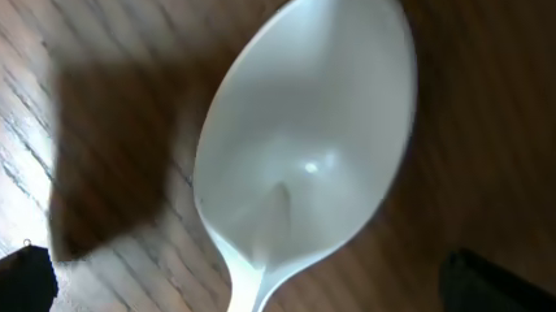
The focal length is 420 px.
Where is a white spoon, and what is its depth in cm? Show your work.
Pixel: (305, 134)
Edge pixels: (204, 126), (377, 205)
Apparent span = √((377 - 204)² + (205 - 126)²) = 190 px
Physical span ≈ 4.2 cm
Depth = focal length × physical span / apparent span = 420 × 4.2 / 190 = 9.3 cm
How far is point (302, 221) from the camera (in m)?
0.096
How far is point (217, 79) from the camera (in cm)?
8.7
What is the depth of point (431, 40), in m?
0.085
